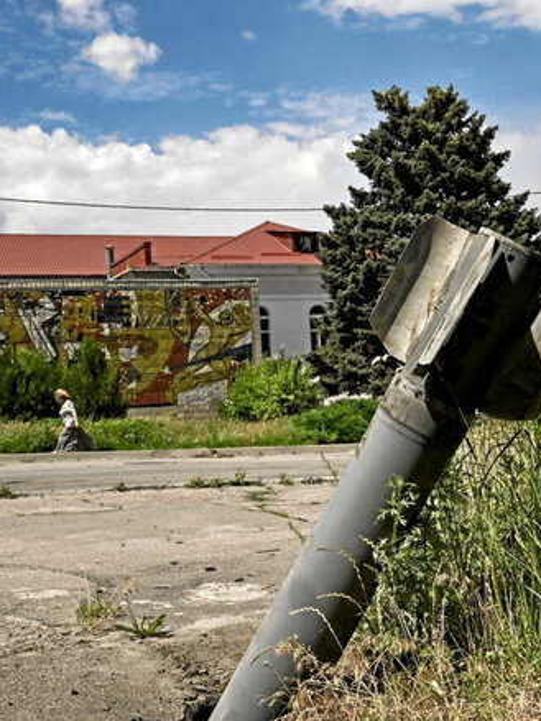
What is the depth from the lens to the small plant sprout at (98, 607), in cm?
477.3
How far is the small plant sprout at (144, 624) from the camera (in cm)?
451.6
